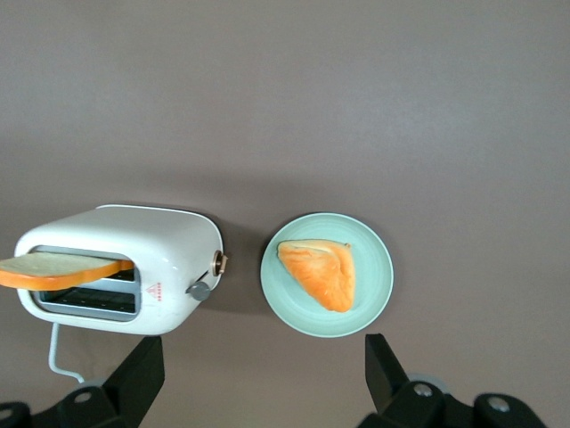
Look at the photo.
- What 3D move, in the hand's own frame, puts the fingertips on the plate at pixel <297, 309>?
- 2.2 cm to the right / 14.8 cm down / 37.9 cm forward.
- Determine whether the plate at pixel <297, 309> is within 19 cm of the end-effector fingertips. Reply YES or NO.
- NO.
